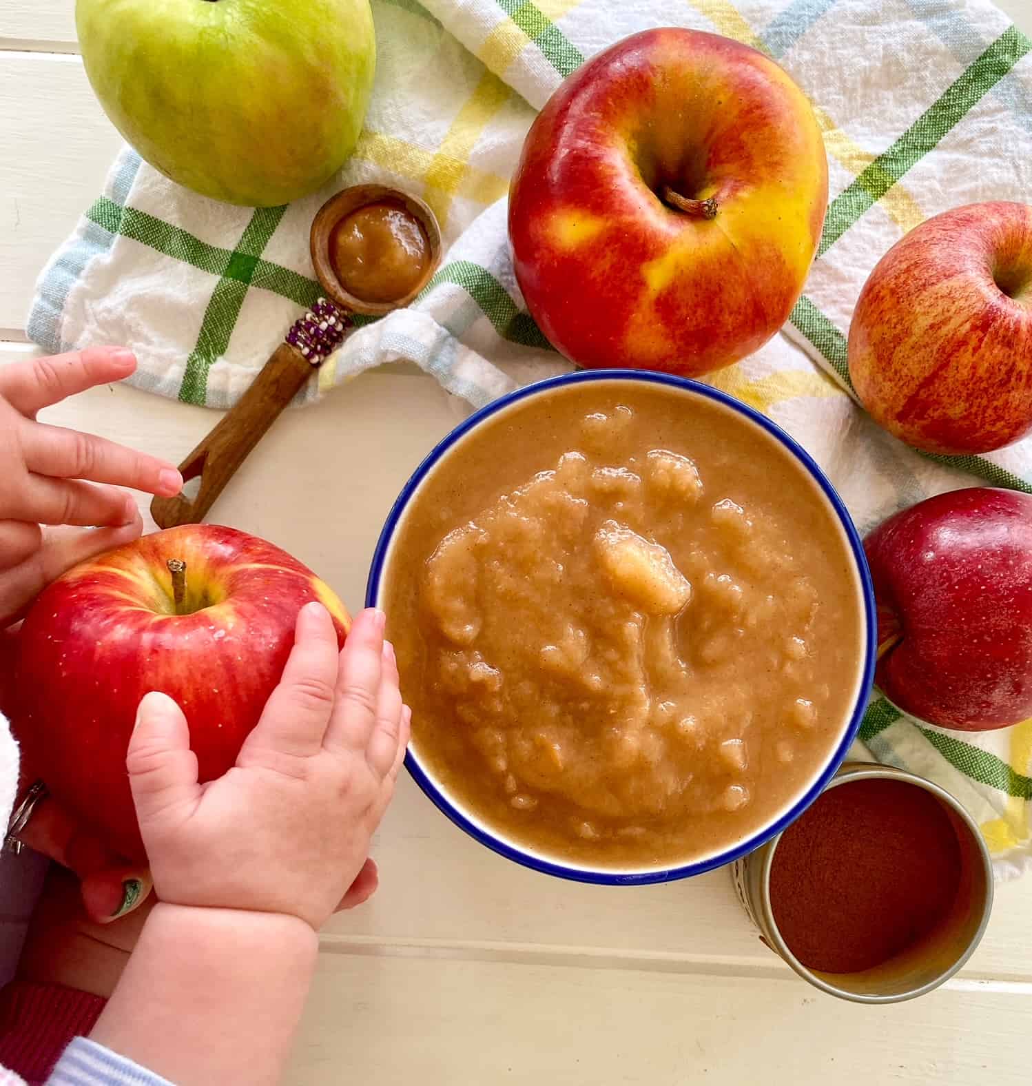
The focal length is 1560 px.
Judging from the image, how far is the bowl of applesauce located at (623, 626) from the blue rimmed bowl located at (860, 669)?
Somewhere around 2.5 inches.
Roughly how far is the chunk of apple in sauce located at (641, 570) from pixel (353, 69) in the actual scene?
Close to 6.1 inches.
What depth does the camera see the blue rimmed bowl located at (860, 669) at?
15.7 inches from the camera.
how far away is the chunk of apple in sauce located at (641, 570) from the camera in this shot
Roughly 15.3 inches.
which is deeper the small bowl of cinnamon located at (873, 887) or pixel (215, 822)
The small bowl of cinnamon located at (873, 887) is further.
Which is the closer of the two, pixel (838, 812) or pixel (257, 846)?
Pixel (257, 846) is nearer.
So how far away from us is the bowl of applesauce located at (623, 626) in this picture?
The bowl of applesauce located at (623, 626) sits about 15.3 inches away.
